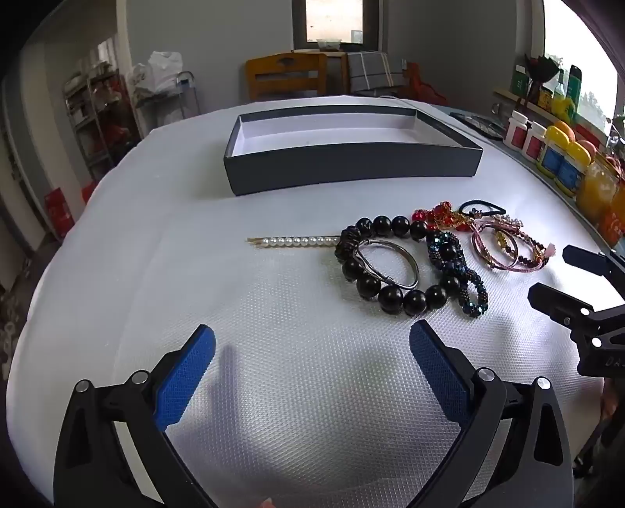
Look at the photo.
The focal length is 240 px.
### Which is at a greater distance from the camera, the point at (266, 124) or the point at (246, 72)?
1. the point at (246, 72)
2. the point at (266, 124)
1.

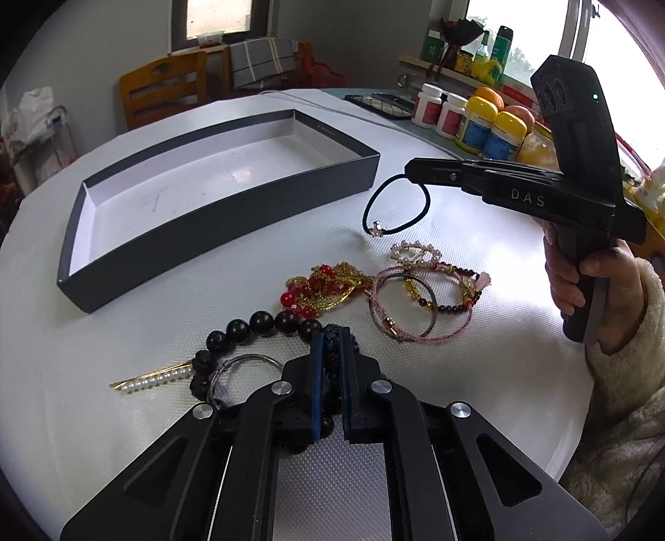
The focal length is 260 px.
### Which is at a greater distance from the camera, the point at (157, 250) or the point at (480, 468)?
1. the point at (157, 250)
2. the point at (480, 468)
1.

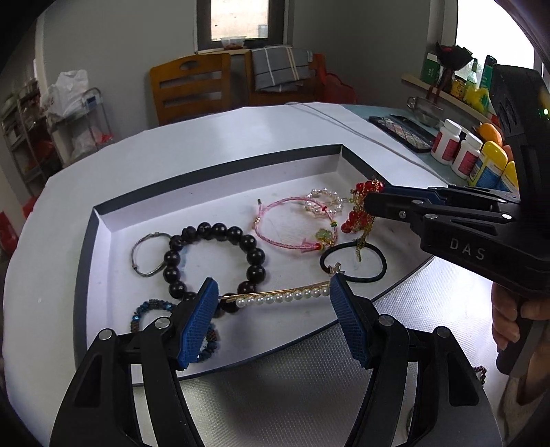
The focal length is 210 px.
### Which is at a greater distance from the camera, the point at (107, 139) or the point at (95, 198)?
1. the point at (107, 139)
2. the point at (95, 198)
1.

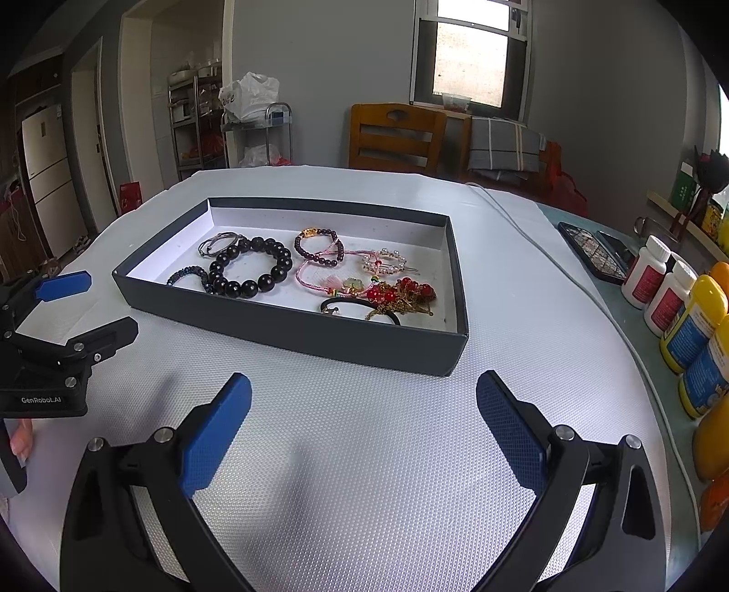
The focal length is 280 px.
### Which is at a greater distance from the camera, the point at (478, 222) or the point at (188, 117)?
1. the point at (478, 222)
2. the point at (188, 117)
2.

